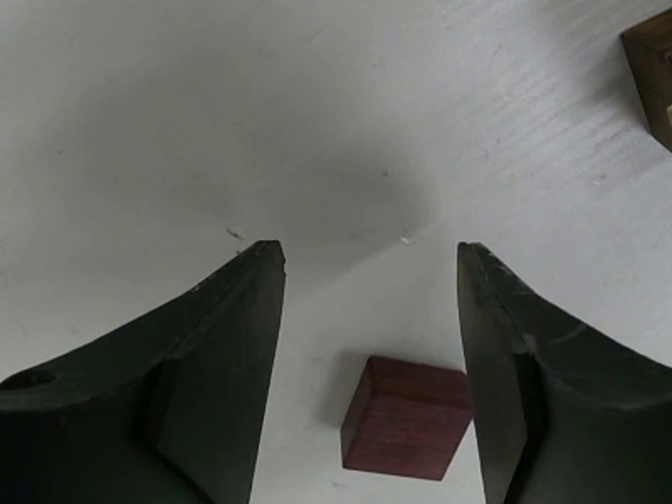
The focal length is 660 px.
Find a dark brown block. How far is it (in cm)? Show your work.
Position in the image: (410, 410)
Edges: (350, 410), (464, 430)
Span in the image = √((464 - 350)² + (430 - 410)²) = 116 px
Real span ≈ 3.1 cm
Depth = focal length · real span / span in the image = 660 · 3.1 / 116 = 17.6 cm
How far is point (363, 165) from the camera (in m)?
0.154
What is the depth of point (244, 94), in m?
0.143
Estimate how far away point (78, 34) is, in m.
0.134
